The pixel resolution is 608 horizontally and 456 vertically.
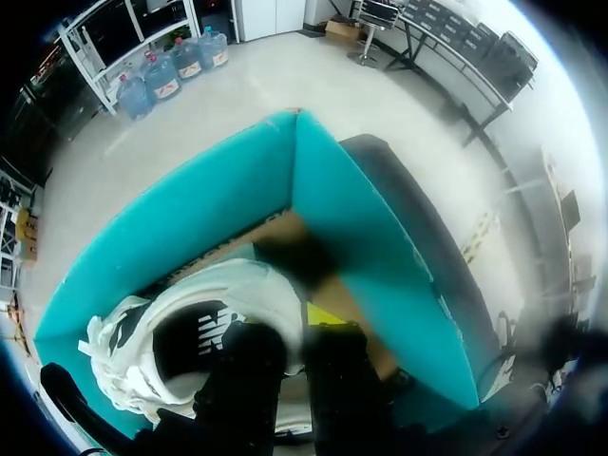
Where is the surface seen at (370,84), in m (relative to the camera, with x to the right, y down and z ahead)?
(0.668, -1.350, 1.404)

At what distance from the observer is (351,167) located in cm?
9.4

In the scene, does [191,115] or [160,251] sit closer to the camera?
[160,251]

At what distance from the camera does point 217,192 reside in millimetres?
121

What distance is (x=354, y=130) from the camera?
1.24m

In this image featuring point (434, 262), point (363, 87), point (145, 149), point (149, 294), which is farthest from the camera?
point (363, 87)

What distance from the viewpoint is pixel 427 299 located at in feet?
0.29

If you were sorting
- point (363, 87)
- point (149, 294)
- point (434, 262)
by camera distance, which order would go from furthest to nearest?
point (363, 87) → point (434, 262) → point (149, 294)

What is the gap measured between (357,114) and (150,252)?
1563 mm

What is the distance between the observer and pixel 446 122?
1.36 metres

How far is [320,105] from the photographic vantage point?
127.9cm

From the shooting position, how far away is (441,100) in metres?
1.45

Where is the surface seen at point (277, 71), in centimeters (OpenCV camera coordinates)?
(-17.6, -140.5, 136.8)

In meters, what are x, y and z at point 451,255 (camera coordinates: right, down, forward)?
(0.245, 0.040, 0.248)

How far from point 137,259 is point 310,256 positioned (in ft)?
0.57

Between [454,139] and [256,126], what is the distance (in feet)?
6.87

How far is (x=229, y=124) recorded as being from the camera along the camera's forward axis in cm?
119.2

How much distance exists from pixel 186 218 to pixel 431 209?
1.047 feet

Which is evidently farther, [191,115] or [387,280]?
[191,115]

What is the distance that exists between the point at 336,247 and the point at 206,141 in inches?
51.94

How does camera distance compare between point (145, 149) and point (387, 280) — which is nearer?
point (387, 280)

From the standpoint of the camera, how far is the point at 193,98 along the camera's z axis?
1248 millimetres

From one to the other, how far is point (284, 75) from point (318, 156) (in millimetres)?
1796
